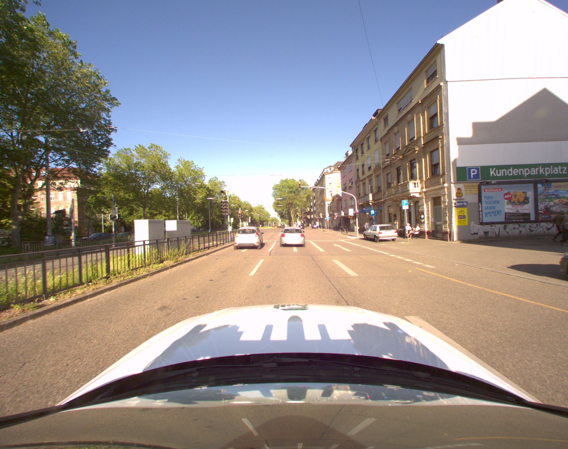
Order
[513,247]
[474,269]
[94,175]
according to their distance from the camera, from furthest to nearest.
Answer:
[94,175] → [513,247] → [474,269]

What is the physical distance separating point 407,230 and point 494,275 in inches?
544

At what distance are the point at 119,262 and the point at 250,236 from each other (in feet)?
24.8

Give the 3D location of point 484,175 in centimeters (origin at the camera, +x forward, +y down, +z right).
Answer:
(1482, -329, 1370)

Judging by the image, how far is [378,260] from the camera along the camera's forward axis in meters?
9.12

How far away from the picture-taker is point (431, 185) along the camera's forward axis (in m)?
16.9

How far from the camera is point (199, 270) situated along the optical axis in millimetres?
7272

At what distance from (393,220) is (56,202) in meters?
87.1

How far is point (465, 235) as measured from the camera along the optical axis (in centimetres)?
1482

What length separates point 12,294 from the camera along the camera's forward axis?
373 centimetres

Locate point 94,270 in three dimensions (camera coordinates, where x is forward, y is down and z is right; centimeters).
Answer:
(585, 127, -532)

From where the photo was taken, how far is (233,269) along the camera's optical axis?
7.41 metres

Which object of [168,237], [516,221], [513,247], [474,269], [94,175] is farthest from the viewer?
[94,175]

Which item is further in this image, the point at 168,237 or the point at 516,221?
the point at 516,221

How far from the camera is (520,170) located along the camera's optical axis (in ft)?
48.7

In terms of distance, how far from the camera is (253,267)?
24.9 feet

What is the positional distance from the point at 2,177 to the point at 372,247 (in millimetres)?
32738

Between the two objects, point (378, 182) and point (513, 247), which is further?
point (378, 182)

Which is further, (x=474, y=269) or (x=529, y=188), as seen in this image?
(x=529, y=188)

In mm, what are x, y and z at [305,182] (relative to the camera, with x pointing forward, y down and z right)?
(74901, -14020, 6136)

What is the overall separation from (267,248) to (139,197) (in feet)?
132

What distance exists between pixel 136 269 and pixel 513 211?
72.3ft

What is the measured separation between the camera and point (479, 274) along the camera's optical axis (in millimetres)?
6581
